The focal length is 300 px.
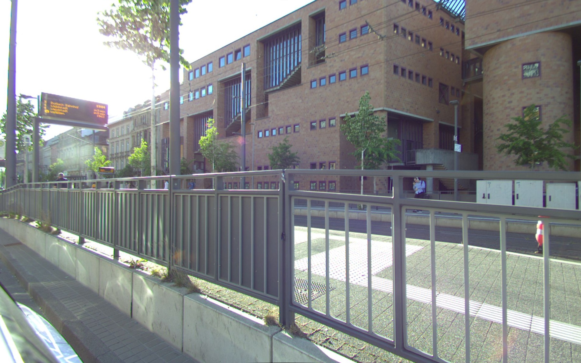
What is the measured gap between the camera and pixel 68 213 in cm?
514

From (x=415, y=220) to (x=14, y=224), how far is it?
481 inches

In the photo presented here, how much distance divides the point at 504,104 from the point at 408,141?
30.0 ft

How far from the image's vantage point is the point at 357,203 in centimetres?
1565

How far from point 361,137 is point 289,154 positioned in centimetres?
1692

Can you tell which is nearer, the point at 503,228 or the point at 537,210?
the point at 503,228

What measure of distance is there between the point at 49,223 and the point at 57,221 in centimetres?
52

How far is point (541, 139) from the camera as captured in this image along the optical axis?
1838cm

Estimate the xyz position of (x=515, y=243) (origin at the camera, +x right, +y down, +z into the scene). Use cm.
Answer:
(559, 149, 736)

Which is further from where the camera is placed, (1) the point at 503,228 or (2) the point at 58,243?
(1) the point at 503,228

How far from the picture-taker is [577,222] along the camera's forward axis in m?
8.78

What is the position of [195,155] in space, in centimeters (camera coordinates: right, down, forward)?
(-1532, -417, 5114)

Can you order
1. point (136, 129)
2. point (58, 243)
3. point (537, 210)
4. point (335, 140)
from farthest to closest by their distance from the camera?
1. point (136, 129)
2. point (335, 140)
3. point (537, 210)
4. point (58, 243)

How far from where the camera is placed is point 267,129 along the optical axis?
122 ft

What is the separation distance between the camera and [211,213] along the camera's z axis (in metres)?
16.4

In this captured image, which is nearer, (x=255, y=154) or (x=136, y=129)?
(x=255, y=154)

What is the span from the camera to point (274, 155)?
31.5 metres

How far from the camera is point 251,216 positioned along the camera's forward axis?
14.6 m

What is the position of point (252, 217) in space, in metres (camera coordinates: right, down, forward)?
(-1.55, 1.66, 13.91)

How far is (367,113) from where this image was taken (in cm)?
1409

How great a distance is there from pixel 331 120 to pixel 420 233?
23489 mm

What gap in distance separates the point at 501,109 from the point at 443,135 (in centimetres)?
1146

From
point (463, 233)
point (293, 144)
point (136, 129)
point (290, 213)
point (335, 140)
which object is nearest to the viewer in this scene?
point (463, 233)
